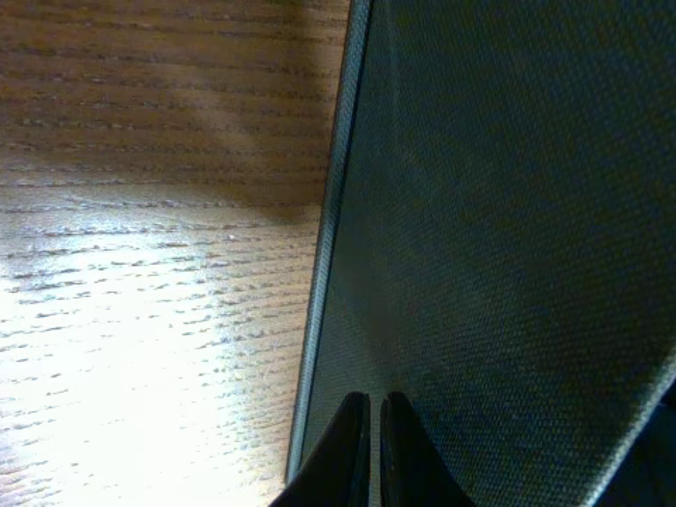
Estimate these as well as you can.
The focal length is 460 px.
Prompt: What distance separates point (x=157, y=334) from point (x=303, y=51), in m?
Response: Close to 0.073 metres.

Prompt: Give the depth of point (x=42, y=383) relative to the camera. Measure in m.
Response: Approximately 0.106 metres.

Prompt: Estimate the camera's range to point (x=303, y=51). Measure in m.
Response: I'd estimate 0.096 metres.

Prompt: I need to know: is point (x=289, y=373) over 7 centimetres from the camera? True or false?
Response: true

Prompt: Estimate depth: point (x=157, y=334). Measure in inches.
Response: Maybe 4.5 inches.

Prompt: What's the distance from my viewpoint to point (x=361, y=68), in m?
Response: 0.101 metres, roughly.

